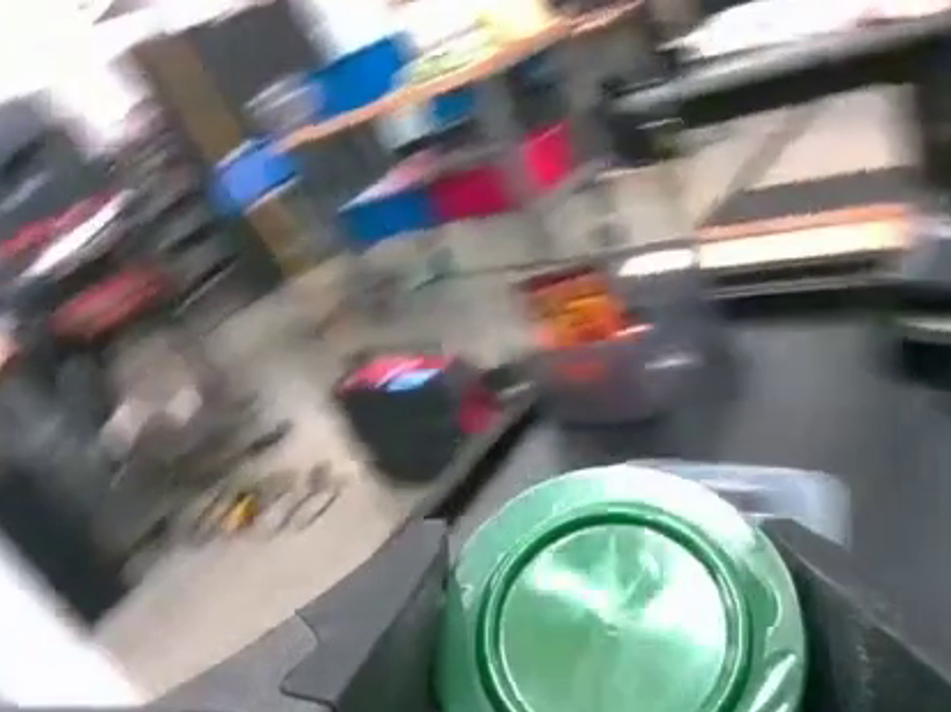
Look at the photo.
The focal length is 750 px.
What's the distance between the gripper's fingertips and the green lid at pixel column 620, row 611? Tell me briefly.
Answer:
The fingertips are 2.2 centimeters from the green lid at pixel column 620, row 611.
